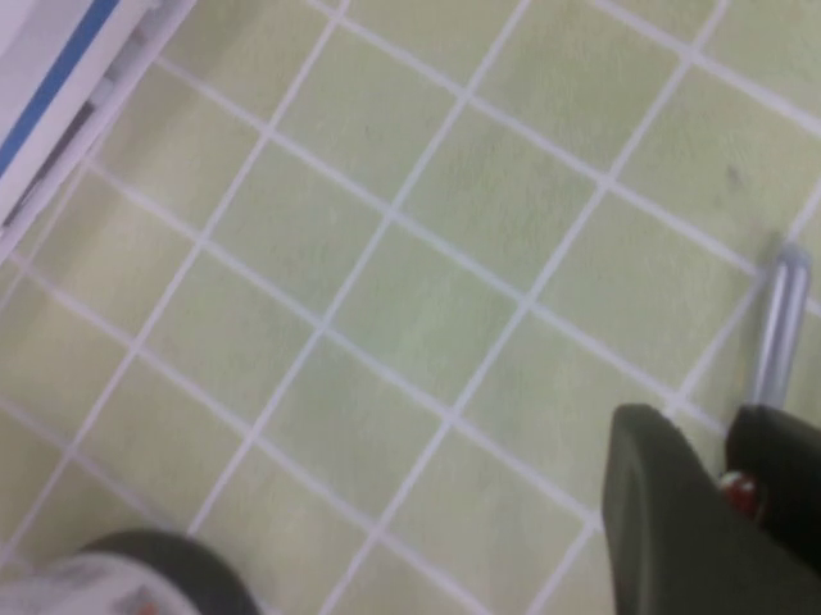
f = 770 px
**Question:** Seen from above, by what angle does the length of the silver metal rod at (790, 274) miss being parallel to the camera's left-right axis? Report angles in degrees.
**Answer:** around 79°

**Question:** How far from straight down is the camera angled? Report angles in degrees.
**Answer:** around 12°

